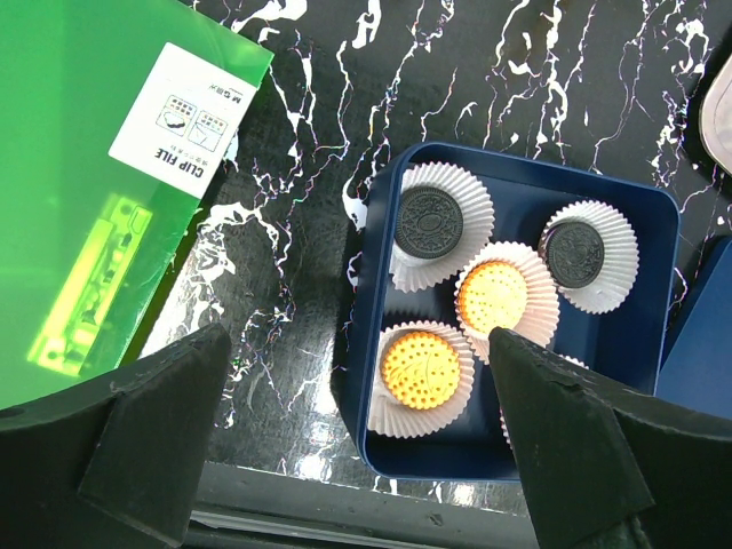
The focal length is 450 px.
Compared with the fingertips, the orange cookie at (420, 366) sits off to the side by 0.03 m right.
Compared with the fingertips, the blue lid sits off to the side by 0.26 m right.
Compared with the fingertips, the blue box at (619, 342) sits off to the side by 0.17 m right.
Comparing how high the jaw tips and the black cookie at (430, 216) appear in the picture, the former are lower.
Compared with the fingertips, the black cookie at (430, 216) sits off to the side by 0.04 m right.
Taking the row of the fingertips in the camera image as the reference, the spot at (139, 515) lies below it.
